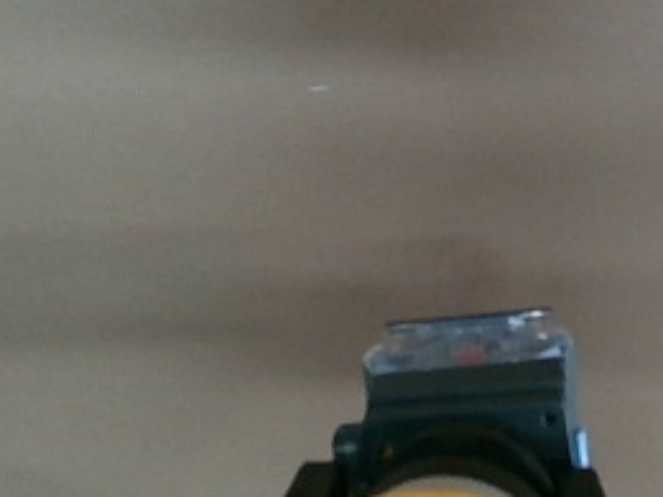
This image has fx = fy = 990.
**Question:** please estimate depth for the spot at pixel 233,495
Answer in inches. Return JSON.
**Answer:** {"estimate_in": 11.2}

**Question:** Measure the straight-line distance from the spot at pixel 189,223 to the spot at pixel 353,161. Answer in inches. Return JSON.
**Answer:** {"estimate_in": 1.7}

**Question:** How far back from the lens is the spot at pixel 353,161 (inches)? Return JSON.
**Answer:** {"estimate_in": 9.7}

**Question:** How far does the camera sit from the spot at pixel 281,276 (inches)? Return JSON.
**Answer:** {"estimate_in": 10.2}

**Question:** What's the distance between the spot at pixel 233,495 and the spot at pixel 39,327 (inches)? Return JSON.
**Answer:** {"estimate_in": 2.7}

